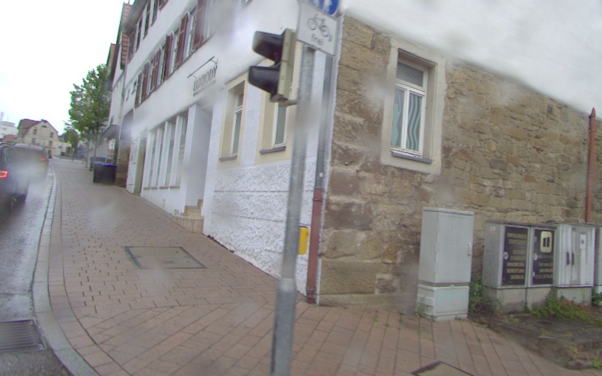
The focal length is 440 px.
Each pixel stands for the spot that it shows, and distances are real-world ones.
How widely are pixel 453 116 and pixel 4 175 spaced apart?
8845 millimetres

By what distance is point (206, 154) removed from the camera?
11694mm

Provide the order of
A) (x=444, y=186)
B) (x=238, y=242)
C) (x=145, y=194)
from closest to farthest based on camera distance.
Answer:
1. (x=444, y=186)
2. (x=238, y=242)
3. (x=145, y=194)

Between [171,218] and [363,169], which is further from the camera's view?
[171,218]

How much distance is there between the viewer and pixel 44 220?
9.87 metres

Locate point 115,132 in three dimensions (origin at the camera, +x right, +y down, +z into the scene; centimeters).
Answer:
(-1055, -310, 2595)

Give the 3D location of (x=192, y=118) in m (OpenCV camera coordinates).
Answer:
(-2.80, -1.74, 11.66)

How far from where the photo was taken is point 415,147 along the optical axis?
6.63 metres

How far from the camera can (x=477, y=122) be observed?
23.4 ft

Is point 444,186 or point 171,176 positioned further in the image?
point 171,176

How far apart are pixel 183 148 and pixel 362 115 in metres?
7.67

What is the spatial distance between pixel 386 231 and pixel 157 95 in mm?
12586

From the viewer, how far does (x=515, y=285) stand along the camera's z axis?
643 cm

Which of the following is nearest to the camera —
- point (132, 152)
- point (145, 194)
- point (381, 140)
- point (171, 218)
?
point (381, 140)

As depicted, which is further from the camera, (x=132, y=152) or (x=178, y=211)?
(x=132, y=152)

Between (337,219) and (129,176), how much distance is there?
16.7m

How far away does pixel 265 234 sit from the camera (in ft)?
23.3

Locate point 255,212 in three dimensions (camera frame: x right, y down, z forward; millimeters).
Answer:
(-772, 405, 7525)

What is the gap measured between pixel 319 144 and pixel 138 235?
195 inches

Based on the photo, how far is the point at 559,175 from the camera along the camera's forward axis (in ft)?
28.0

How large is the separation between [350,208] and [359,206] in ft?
0.52

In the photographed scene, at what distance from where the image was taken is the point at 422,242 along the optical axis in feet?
19.9

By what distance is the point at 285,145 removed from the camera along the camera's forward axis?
7.19 m
